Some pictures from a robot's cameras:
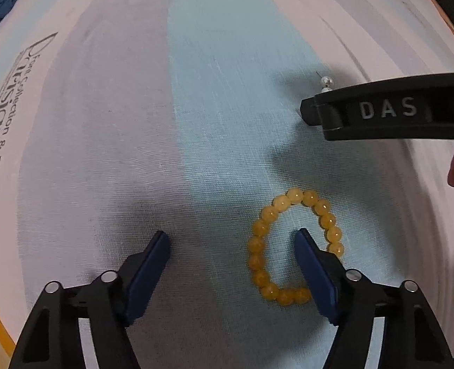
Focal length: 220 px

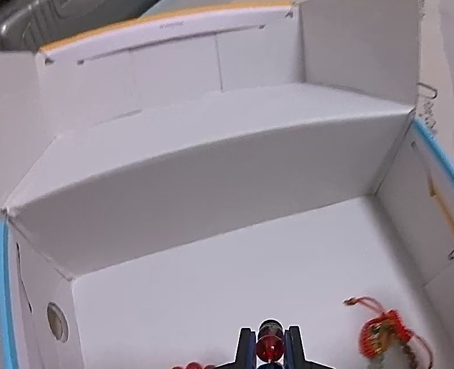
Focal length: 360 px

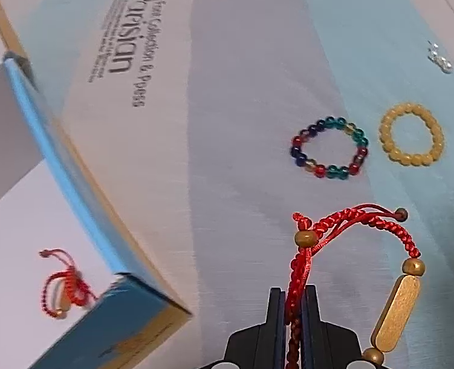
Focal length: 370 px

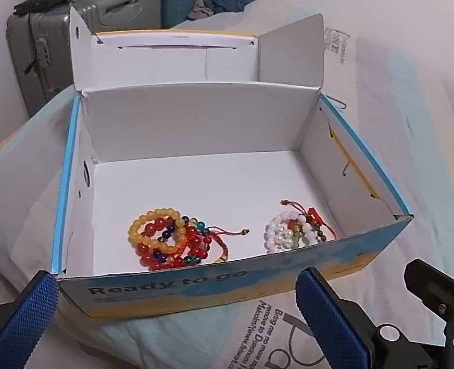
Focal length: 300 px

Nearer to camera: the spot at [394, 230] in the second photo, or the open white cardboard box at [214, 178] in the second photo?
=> The open white cardboard box at [214, 178] in the second photo
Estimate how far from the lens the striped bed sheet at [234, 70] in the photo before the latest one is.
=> 37.3 cm
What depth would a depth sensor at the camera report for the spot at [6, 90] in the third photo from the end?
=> 27.7 cm
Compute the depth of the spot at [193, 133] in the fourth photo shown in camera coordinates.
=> 40.4 cm
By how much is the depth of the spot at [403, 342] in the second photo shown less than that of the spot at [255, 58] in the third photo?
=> 11.6 cm
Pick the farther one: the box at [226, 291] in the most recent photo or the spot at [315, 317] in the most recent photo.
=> The box at [226, 291] in the most recent photo
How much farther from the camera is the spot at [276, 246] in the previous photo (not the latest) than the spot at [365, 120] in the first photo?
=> 20.6 cm
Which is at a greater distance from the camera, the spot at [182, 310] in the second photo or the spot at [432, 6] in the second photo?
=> The spot at [432, 6] in the second photo
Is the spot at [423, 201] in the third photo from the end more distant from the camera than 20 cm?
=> Yes
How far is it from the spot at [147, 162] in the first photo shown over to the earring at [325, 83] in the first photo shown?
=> 15.4 cm
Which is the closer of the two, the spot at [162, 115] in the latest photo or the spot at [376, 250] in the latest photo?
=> The spot at [376, 250] in the latest photo
